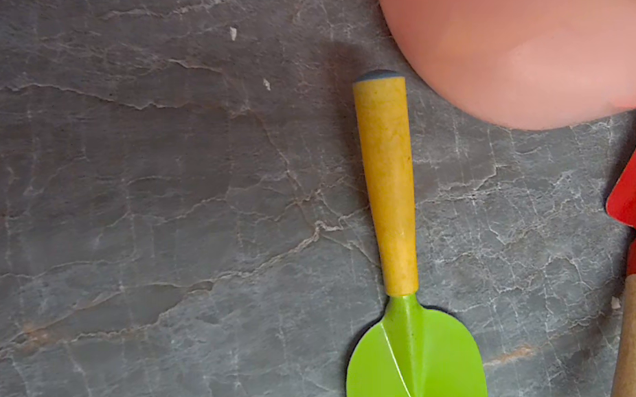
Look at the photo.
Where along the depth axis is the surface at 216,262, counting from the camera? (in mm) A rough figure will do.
232 mm.
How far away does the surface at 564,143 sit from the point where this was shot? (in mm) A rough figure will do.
260 mm.
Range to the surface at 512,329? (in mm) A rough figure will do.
247 mm.
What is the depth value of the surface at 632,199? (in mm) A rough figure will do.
260 mm.
